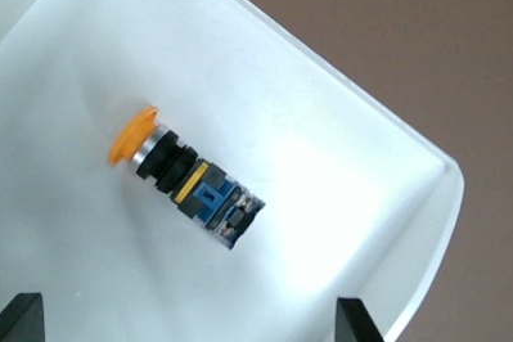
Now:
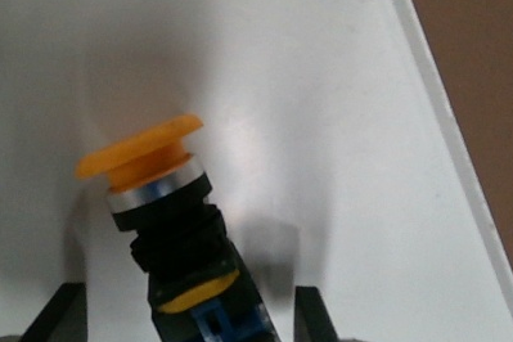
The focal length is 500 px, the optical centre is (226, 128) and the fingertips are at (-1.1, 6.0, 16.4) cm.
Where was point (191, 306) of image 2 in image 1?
[190, 191]
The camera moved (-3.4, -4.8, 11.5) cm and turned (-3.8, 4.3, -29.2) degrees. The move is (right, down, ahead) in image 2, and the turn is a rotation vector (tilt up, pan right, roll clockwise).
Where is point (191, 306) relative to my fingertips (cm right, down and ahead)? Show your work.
In image 1: (190, 191)
Lens distortion: small
Without the rotation = (190, 191) rotated by (3.8, -4.3, 29.2) degrees = (136, 124)
Disparity in y = 124 − 306 = -182 px
Pixels from centre = 124 − 128 = -4 px
Depth = (focal length × move down − pixels from centre × move ahead) ÷ disparity = (500 × (-4.8) − (-4) × 11.5) ÷ (-182) = (-2400 − (-46)) ÷ (-182) = -2354 ÷ (-182) = 12.9 cm
Right of the camera = (x − centre x) × depth ÷ focal length = (191 − 226) × 12.9 ÷ 500 = -0.9 cm
Down from the camera = (y − centre y) × depth ÷ focal length = (306 − 128) × 12.9 ÷ 500 = 4.6 cm
From the fingertips = (right, down, depth) − fingertips = (-0.9, 4.6, 12.9) − (-1.1, 6.0, 16.4) = (0.2, -1.4, -3.5) cm
Between the fingers? maybe
